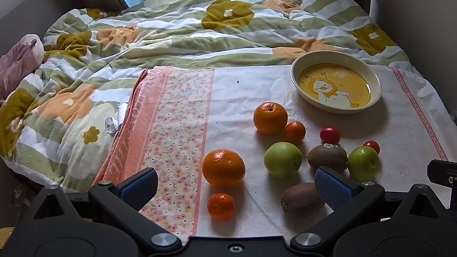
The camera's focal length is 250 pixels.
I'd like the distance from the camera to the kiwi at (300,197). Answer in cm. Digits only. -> 30.3
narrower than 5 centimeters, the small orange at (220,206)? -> yes
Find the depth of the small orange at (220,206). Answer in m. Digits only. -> 0.308
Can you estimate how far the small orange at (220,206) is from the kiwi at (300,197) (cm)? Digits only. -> 10.6
